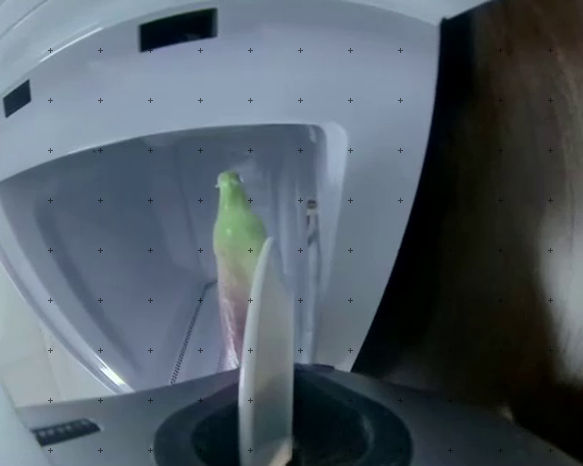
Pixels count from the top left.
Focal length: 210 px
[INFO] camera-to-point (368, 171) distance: 0.072 meters
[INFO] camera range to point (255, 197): 0.351 meters
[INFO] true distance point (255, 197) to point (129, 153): 0.200 meters
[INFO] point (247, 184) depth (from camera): 0.337 meters
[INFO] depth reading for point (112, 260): 0.160 meters
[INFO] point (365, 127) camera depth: 0.065 meters
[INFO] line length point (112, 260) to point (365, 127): 0.218 meters
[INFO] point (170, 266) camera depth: 0.282 meters
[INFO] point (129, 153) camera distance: 0.180 meters
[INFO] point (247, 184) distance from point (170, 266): 0.173 meters
